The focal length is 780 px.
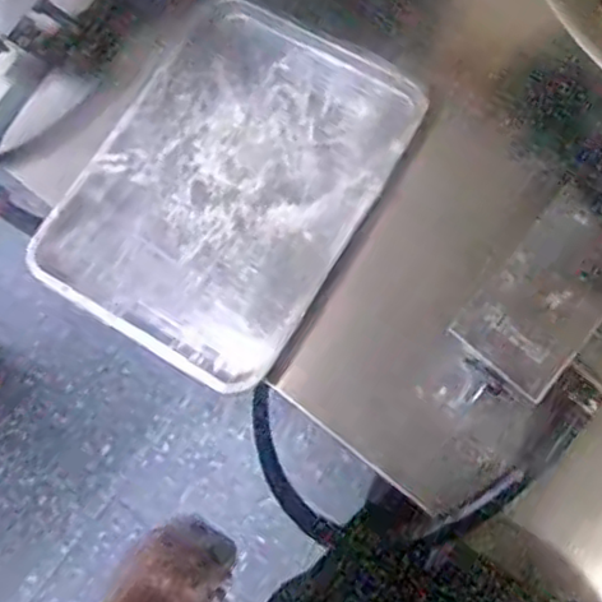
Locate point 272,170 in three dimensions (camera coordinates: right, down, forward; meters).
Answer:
(-0.025, -0.117, 0.690)

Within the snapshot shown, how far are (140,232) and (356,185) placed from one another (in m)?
0.190

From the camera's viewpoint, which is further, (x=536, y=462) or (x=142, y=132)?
(x=142, y=132)

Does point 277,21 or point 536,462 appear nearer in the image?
point 536,462

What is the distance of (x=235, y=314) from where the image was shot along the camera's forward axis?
2.201 ft

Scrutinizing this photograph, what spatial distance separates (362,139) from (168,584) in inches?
16.26

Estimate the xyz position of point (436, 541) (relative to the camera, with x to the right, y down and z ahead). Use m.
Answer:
(0.100, 0.171, 0.588)

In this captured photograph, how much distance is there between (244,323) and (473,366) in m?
0.194

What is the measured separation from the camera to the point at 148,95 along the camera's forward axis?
730 millimetres

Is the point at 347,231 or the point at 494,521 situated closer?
the point at 494,521

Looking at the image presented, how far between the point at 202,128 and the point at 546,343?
35.9cm

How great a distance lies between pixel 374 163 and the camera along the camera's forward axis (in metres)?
0.674

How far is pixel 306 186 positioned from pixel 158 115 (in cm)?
15.6

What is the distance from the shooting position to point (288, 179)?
68.5 cm

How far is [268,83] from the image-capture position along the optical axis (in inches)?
27.91

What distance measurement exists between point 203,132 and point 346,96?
133mm

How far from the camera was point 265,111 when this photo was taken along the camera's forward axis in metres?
0.704

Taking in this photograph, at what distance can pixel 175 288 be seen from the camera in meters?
0.681

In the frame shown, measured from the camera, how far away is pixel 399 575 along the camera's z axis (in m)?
0.581

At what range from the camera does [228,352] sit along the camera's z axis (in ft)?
2.183

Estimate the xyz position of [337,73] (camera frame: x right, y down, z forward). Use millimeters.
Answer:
(33, -212, 702)
